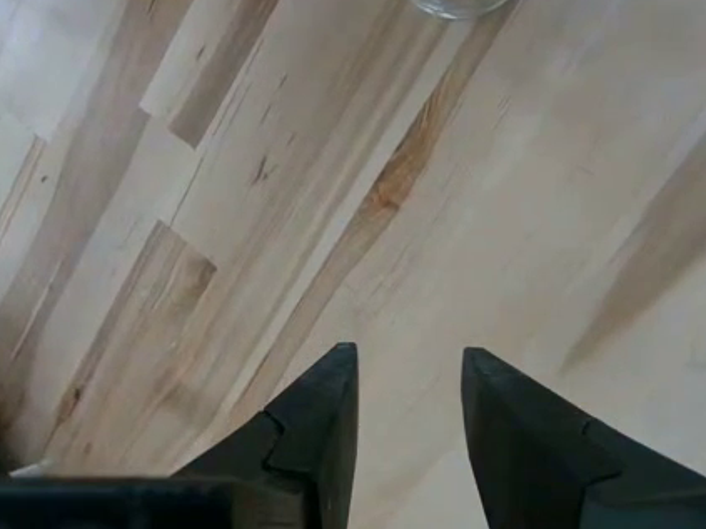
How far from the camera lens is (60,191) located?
29.7 cm

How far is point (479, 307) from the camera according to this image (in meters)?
0.212

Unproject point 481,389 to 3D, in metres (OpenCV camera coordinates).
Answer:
(0.021, 0.021, 0.089)

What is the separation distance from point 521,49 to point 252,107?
0.121 metres

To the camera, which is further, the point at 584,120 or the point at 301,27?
the point at 301,27

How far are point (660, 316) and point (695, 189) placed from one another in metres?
0.046

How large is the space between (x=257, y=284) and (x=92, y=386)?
115mm

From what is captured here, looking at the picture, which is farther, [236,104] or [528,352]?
[236,104]

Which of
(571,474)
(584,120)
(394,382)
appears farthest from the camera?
(394,382)

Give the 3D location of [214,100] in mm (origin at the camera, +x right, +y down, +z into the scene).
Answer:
(-66, -78, 262)

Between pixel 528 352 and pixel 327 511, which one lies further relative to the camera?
pixel 528 352

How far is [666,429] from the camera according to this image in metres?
0.186

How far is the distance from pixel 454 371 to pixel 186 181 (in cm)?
15.7

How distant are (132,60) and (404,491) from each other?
0.246m

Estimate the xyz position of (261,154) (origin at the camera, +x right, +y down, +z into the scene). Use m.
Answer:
(-0.042, -0.050, 0.251)

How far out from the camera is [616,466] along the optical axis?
6.1 centimetres

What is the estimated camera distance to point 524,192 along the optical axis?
20.7 cm

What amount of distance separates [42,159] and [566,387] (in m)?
0.291

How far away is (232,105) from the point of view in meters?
0.258

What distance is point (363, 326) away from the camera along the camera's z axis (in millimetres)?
230

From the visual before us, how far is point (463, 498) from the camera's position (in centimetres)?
21.2

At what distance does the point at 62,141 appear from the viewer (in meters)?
0.297

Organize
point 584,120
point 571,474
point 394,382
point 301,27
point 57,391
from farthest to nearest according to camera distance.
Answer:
point 57,391
point 301,27
point 394,382
point 584,120
point 571,474
